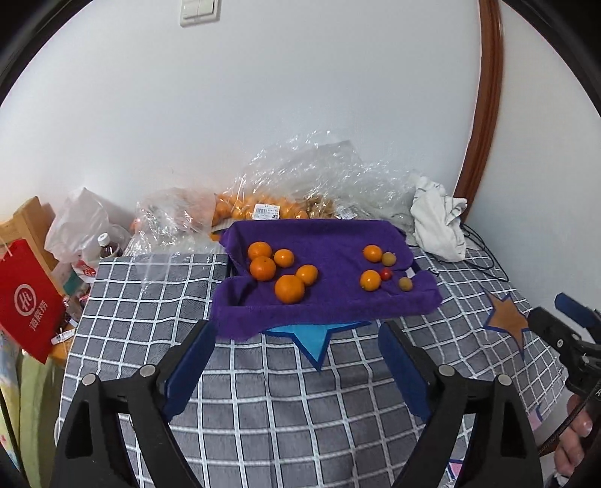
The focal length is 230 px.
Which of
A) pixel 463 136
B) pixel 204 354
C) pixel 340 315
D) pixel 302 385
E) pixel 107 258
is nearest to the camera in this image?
pixel 204 354

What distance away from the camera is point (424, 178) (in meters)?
0.585

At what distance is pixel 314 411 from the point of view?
0.737 feet

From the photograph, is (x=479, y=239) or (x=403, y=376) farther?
(x=479, y=239)

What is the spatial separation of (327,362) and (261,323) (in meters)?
0.101

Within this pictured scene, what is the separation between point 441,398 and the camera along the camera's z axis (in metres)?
0.053

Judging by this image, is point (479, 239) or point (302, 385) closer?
point (302, 385)

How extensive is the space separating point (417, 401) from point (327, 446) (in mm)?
203

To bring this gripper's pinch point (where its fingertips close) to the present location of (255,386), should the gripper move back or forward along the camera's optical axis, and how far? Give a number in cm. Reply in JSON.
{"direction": "forward", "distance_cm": 11.2}

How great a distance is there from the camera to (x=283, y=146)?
48.2cm

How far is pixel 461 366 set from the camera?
0.258 metres

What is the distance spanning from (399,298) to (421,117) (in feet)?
1.676

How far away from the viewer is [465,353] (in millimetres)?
275

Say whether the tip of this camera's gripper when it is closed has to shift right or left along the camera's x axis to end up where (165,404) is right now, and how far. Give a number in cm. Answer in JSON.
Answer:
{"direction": "left", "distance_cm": 4.3}

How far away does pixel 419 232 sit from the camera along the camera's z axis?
466 millimetres

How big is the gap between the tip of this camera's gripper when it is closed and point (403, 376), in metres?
0.071

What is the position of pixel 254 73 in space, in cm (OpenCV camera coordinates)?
(-9.2, -40.7, 37.6)

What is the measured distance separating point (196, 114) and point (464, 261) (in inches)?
28.29

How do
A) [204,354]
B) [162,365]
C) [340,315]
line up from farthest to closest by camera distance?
[340,315] > [204,354] > [162,365]

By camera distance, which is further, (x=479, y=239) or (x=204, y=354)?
(x=479, y=239)

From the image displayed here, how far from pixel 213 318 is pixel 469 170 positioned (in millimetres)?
809

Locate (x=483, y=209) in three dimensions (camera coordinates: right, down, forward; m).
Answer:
(0.605, -0.163, 0.553)

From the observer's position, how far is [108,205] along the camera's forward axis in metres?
0.498

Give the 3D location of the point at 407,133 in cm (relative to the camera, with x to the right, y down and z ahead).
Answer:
(30.1, -34.4, 50.8)

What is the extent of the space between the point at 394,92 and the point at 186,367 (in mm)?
652

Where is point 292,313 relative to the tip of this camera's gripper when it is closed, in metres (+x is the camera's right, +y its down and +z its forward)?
(-0.006, 0.036, 0.169)

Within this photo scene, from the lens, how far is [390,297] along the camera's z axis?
1.044ft
